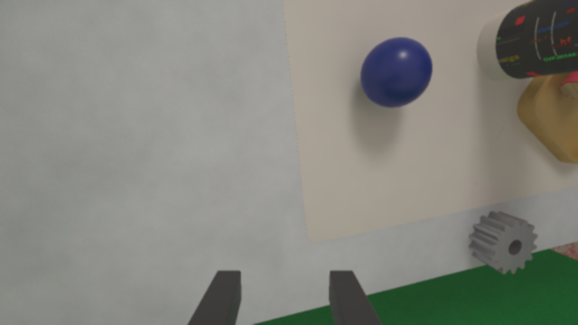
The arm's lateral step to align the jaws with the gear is 6.8 inches to the right.
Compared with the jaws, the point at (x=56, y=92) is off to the left.
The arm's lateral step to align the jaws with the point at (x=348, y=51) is 1.7 inches to the right.
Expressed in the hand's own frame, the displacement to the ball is 2.5 inches to the right, 3.2 inches up and 2.9 inches forward.
